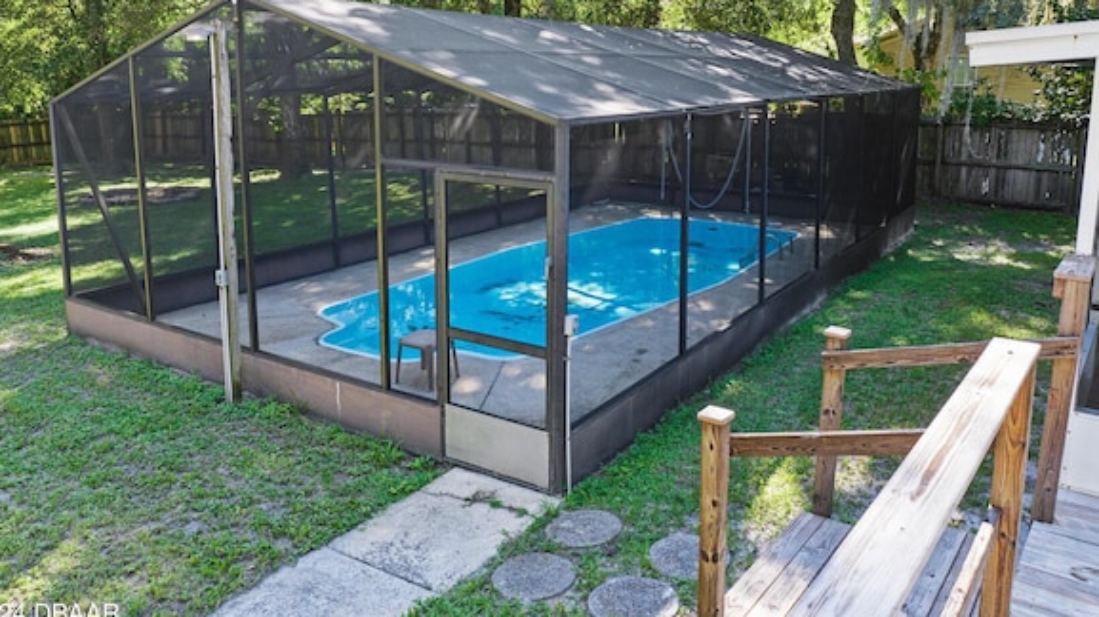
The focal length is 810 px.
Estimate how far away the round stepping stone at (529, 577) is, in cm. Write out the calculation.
Endpoints: (493, 585), (576, 567)
Actual span ≈ 37.5 cm
Span in the image = √((576 − 493)² + (585 − 567)²) = 85 px
Distance = focal length × actual span / span in the image = 810 × 37.5 / 85 = 357.4 cm
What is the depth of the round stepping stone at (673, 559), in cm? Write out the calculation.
Endpoints: (648, 556), (698, 556)
Actual span ≈ 22.5 cm
Span in the image = 698 − 648 = 50 px
Distance = focal length × actual span / span in the image = 810 × 22.5 / 50 = 364.5 cm
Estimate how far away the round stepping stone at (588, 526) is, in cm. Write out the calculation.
Endpoints: (545, 528), (622, 528)
Actual span ≈ 37.3 cm
Span in the image = 622 − 545 = 77 px
Distance = focal length × actual span / span in the image = 810 × 37.3 / 77 = 392.4 cm
